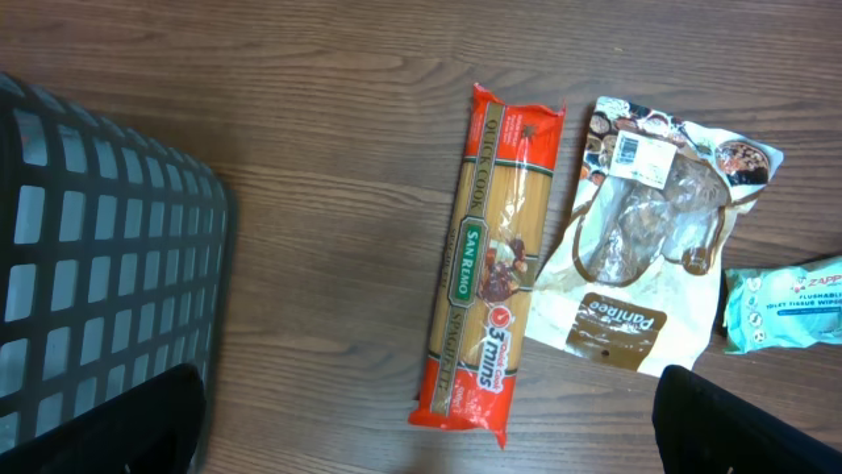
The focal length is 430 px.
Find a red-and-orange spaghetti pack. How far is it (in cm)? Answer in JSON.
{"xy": [490, 267], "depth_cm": 36.8}
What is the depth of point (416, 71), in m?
0.41
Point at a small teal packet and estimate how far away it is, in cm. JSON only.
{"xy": [784, 300], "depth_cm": 35.5}
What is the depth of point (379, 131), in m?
0.41
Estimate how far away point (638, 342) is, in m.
0.37
